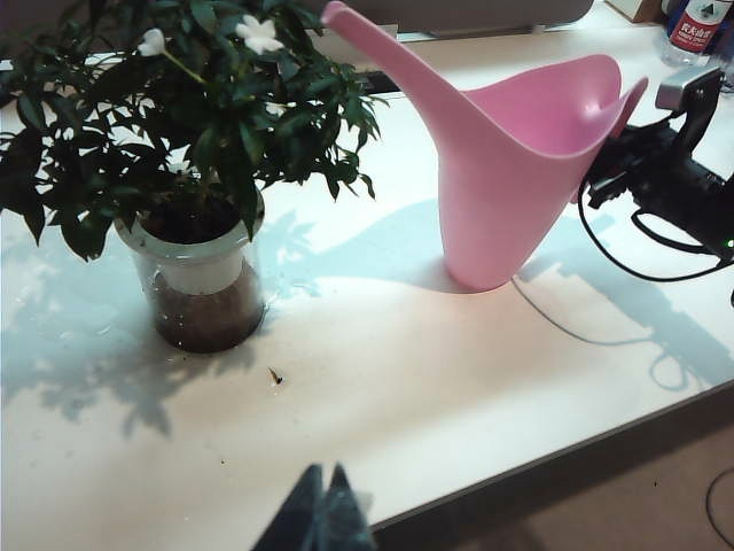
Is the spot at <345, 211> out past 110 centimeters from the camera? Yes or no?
no

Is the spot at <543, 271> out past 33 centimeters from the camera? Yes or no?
yes

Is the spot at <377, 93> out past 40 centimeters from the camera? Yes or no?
yes

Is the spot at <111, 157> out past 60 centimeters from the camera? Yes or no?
no

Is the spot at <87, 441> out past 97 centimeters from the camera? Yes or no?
no

